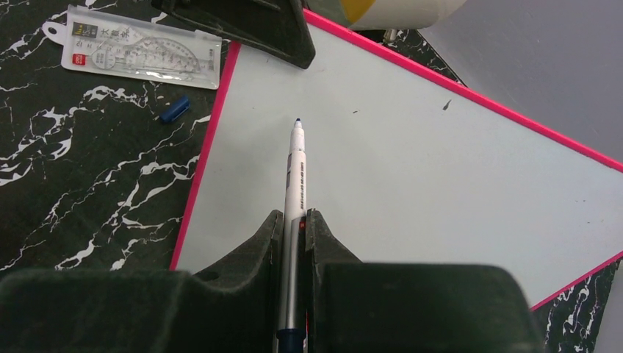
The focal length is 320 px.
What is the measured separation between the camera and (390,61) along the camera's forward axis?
0.192 m

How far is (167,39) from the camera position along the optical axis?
409mm

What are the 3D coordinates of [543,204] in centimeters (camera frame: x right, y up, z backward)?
(20.1, -2.1, -27.4)

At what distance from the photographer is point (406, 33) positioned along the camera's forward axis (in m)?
0.585

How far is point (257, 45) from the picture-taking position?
0.571 feet

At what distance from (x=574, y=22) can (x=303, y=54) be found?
509 millimetres

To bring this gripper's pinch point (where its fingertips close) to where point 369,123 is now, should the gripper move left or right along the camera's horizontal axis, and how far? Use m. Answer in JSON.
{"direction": "right", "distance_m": 0.047}

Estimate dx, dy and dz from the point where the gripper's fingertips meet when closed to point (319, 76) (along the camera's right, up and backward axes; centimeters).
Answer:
(1.3, 8.1, -4.6)

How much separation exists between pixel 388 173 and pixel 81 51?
1.244ft

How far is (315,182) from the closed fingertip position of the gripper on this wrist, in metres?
0.101

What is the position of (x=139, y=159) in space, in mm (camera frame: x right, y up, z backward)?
(-201, 23, -367)

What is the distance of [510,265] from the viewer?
13.03 inches

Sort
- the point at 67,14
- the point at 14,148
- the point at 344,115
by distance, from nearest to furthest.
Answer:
the point at 344,115, the point at 14,148, the point at 67,14

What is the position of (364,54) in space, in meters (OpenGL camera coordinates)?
(0.031, 0.074, -0.188)

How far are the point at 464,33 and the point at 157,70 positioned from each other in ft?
1.701

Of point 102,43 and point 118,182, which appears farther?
point 102,43

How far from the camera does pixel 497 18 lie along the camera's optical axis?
0.524m

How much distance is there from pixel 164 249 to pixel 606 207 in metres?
0.438

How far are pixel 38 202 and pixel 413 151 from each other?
14.50 inches

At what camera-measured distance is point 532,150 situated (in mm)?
238

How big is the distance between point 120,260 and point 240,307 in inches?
13.69

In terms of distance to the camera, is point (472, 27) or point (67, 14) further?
point (472, 27)

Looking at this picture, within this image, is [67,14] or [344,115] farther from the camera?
[67,14]

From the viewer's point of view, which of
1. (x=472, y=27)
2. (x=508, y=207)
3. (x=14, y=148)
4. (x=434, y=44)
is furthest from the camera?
(x=434, y=44)

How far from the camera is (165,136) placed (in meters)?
0.384

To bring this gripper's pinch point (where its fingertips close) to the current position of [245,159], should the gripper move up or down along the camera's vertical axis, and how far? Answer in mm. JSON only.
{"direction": "up", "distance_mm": 32}

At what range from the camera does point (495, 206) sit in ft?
0.896
